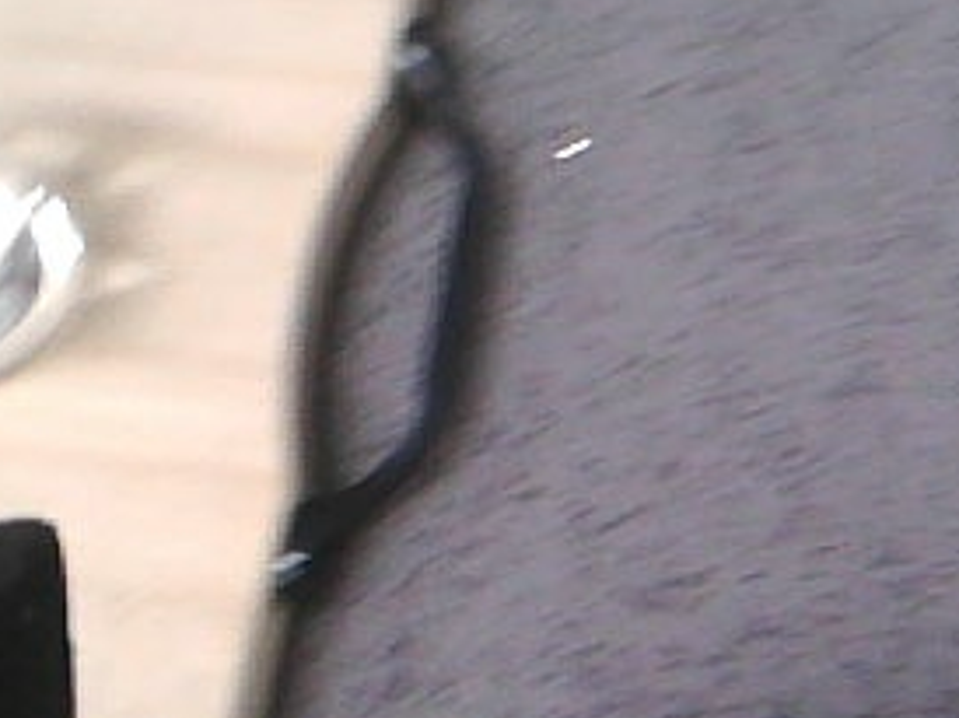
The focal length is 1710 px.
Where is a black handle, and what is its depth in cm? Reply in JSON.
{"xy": [334, 516], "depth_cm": 28.8}
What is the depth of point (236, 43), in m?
0.329
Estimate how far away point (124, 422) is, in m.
0.294
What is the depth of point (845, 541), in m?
0.300
